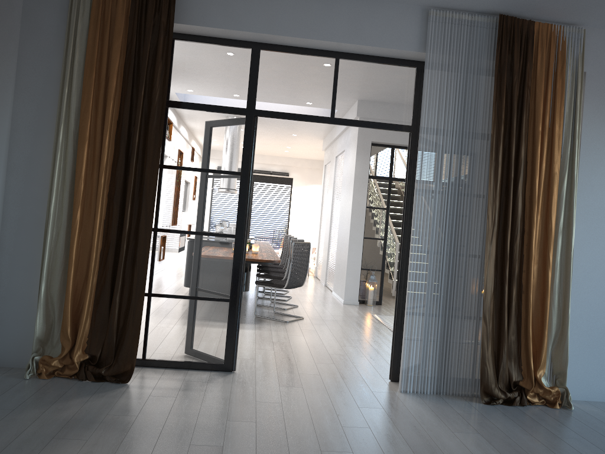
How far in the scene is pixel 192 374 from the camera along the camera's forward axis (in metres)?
4.10

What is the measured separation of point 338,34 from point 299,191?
42.0ft

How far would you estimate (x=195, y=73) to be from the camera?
4264mm

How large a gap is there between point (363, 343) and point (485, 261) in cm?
216

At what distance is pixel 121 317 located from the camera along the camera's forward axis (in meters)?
3.84

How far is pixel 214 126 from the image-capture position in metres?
4.27

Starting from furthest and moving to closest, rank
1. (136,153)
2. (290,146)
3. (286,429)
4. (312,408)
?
(290,146), (136,153), (312,408), (286,429)

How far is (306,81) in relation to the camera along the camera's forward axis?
14.3 feet

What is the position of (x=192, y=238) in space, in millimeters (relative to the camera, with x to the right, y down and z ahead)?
(-893, 205, 4246)

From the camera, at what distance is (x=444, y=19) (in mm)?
4189

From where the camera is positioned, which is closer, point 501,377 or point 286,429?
point 286,429

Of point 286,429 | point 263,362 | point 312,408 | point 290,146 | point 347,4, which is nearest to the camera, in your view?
point 286,429

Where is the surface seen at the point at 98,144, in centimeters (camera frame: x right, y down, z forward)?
(-151, -51, 389)

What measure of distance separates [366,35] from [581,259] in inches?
100

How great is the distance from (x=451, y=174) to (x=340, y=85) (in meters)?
1.17

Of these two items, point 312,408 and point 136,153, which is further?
point 136,153

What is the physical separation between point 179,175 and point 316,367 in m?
2.04

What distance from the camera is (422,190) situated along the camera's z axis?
417cm

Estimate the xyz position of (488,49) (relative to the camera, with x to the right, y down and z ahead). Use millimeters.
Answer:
(1503, -1321, 4222)

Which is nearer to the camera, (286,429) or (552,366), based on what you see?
(286,429)

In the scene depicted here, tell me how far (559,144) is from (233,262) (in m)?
2.79

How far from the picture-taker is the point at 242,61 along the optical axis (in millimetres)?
4300

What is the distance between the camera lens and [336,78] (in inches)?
172
